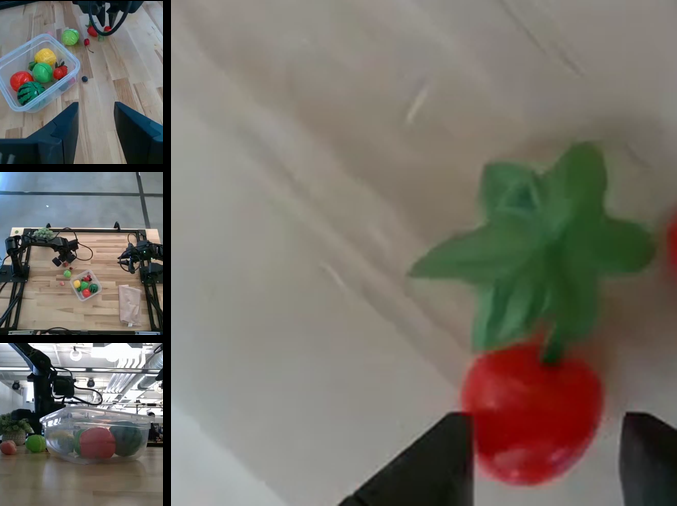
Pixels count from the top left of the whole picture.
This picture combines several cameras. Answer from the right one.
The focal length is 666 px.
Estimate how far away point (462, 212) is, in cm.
12.1
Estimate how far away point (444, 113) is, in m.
0.116
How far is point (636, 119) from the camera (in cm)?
11.3
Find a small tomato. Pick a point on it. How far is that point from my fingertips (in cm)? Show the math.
Where the fingertips would meet: at (561, 448), depth ≈ 11.0 cm
Small tomato: at (532, 412), depth ≈ 11.2 cm
Forward = object depth - fingertip depth = 11.2 - 11.0 = 0.2 cm
Right of the fingertips ≈ -0.5 cm
Down from the fingertips ≈ -0.5 cm
Total distance = sqrt(forward^2 + right^2 + down^2) = sqrt(0.2^2 + (-0.5)^2 + (-0.5)^2) = 0.7 cm
